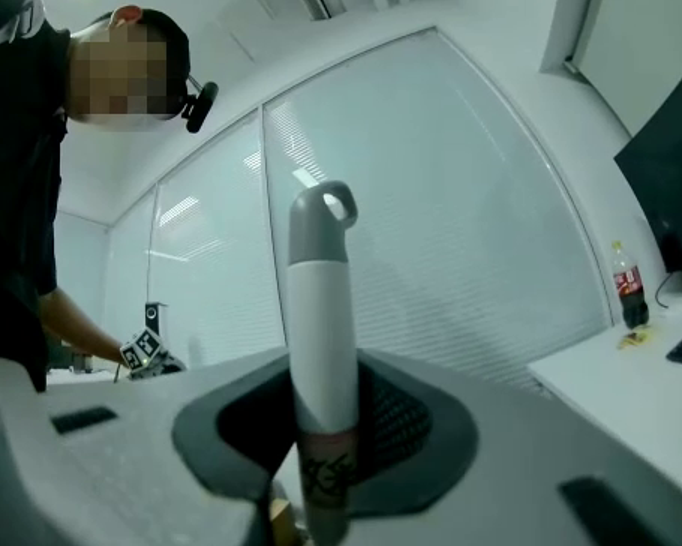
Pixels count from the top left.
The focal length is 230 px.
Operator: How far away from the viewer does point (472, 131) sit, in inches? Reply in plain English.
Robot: The estimated depth of point (472, 131) from the camera is 26.4 inches.
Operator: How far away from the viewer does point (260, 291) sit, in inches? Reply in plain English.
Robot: The estimated depth of point (260, 291) from the camera is 38.0 inches.
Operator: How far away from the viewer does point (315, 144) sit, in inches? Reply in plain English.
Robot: The estimated depth of point (315, 144) from the camera is 36.6 inches.
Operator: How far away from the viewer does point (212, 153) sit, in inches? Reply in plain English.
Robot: The estimated depth of point (212, 153) from the camera is 48.2 inches.
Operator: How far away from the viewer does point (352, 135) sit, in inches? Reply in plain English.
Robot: The estimated depth of point (352, 135) from the camera is 33.9 inches.
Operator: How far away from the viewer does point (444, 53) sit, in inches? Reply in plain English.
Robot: The estimated depth of point (444, 53) from the camera is 28.0 inches.
